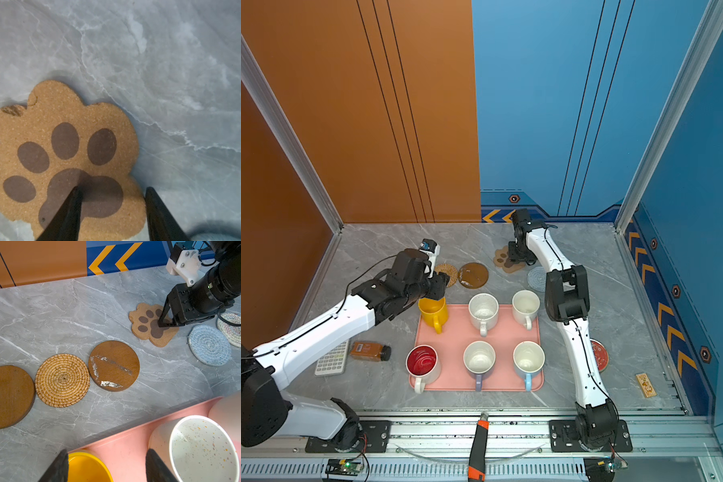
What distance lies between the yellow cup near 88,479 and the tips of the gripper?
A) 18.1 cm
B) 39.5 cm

A

